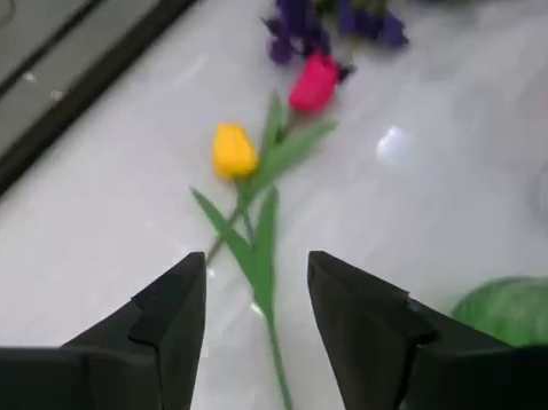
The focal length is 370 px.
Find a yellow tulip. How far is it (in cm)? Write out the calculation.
Pixel: (235, 150)
Edge pixels: (234, 124), (234, 179)
Size in pixels = 179 − 124 = 55 px
Physical size ≈ 4.4 cm
Distance from the camera = focal length × physical size / size in pixels = 370 × 4.4 / 55 = 29.6 cm
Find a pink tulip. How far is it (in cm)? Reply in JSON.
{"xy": [315, 83], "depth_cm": 28.9}
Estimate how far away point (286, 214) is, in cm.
28.9
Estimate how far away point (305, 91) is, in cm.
29.3
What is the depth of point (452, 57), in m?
0.314
